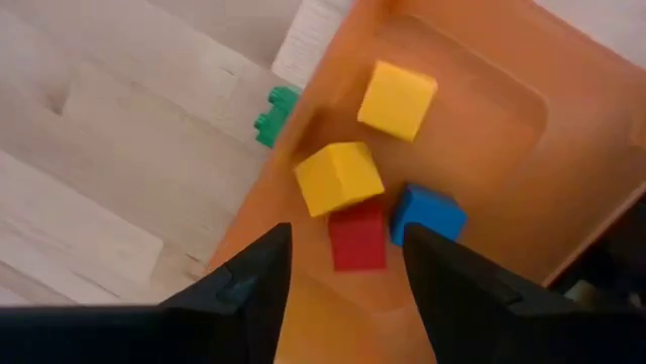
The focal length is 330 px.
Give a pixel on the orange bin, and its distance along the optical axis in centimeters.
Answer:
[485, 131], 18.5 centimeters

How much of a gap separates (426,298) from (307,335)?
16.8 centimetres

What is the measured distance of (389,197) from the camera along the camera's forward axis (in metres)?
0.203

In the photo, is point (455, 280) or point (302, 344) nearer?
point (455, 280)

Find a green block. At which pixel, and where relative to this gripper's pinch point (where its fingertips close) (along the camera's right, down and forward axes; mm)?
(270, 115), offset (-37, -52, 59)

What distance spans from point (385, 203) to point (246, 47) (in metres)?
0.125

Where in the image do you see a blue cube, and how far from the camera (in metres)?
(426, 214), 0.171 metres

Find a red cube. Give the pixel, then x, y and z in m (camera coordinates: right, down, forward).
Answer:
(355, 240), at (0.018, 0.031, 0.174)

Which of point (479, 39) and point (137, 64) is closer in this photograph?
point (479, 39)

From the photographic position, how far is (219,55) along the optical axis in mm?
194

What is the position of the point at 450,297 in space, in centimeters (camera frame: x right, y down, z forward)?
(3.2, 2.9, 8.2)

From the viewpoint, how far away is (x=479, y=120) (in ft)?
0.602

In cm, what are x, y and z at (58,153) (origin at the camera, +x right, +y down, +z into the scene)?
(-18.5, -2.0, 22.8)

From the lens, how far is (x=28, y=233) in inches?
9.90

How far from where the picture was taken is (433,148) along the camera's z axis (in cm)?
19.1

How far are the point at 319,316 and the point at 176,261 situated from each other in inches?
4.41

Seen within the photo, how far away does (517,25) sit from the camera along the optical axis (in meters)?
0.169

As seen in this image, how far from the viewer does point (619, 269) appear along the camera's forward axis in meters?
0.169

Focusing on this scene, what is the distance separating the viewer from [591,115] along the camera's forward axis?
0.574 feet

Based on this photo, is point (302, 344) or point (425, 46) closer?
point (425, 46)
